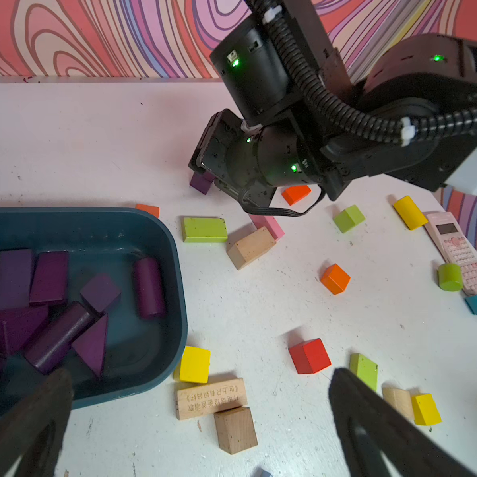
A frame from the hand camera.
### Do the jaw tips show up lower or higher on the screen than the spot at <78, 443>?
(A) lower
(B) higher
(B)

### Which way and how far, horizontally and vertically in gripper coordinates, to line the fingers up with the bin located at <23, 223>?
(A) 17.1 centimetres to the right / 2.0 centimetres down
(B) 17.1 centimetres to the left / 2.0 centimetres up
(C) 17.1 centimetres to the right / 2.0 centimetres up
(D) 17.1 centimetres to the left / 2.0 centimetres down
(D)

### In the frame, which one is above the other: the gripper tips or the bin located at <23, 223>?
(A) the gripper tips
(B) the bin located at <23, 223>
(B)

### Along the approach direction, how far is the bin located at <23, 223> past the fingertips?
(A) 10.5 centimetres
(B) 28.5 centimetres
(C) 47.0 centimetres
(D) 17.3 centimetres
(D)

